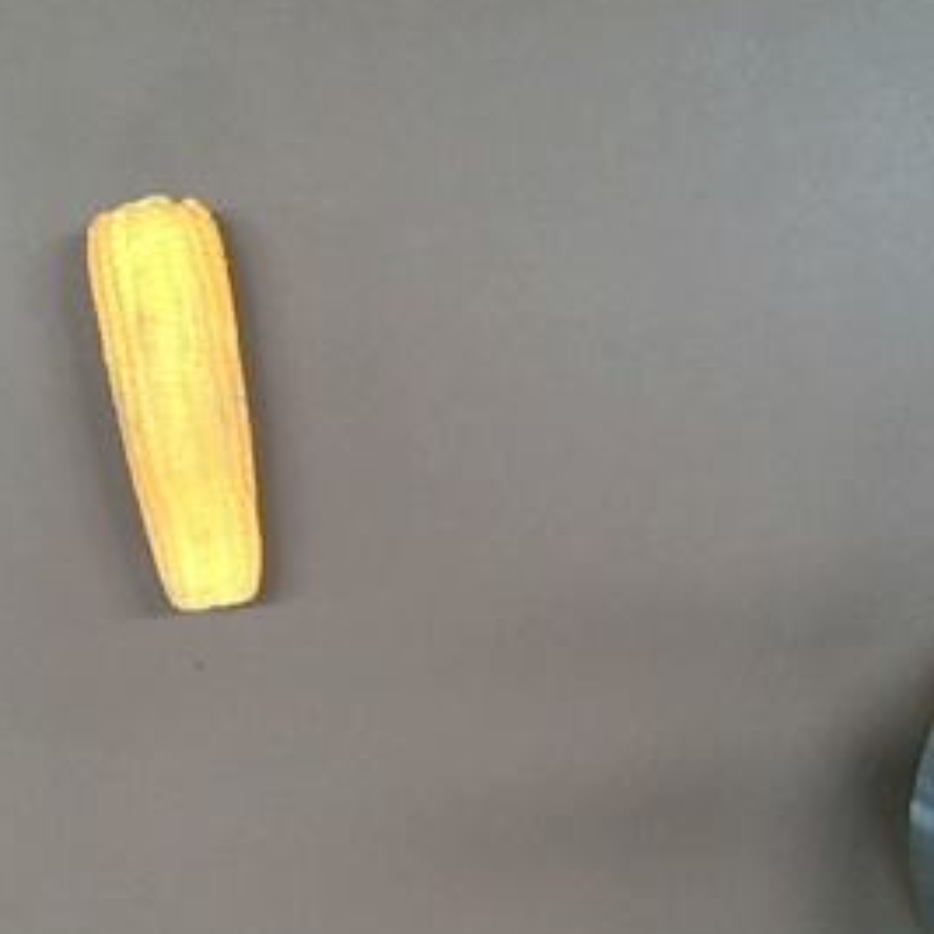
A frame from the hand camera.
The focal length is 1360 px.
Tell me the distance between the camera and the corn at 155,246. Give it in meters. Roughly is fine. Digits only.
0.49
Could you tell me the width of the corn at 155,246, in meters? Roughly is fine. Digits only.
0.05
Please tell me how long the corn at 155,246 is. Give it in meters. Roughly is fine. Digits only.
0.15
